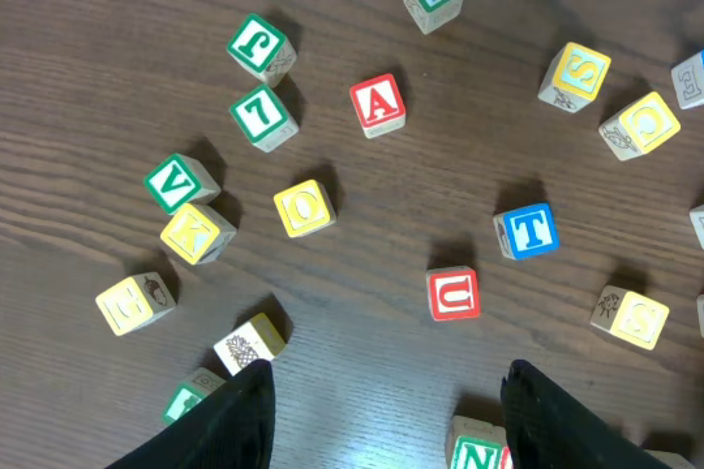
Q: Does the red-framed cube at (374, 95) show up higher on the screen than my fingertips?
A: Yes.
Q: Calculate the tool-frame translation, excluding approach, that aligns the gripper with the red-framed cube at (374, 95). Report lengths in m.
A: 0.01 to the left; 0.03 up
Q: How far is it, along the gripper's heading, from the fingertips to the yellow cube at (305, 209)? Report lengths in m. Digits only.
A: 0.18
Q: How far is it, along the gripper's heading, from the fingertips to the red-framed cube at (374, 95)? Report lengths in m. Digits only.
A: 0.21
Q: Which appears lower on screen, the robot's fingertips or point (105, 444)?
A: Point (105, 444).
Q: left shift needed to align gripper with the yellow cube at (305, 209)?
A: Yes.
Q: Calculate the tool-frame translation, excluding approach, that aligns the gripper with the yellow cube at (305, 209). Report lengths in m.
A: 0.05 to the left; 0.03 down
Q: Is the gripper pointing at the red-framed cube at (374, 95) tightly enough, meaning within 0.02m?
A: No.
